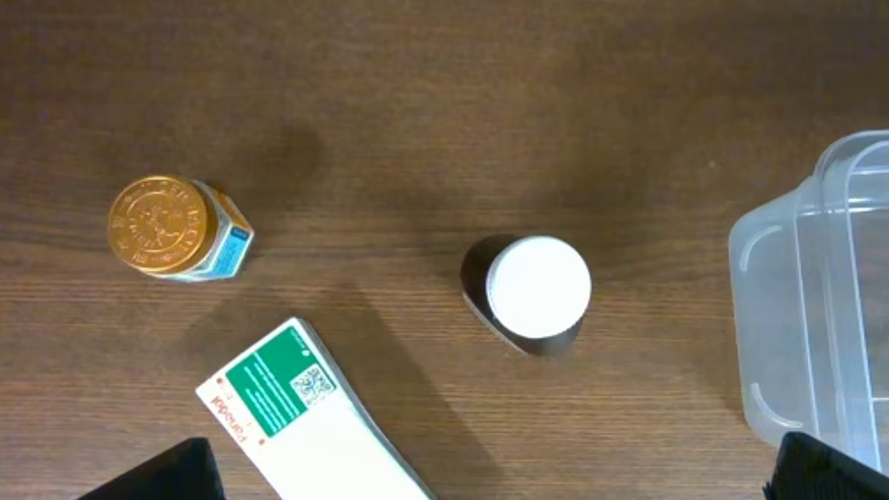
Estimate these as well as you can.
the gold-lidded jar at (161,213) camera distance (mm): 221
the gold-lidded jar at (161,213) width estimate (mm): 40
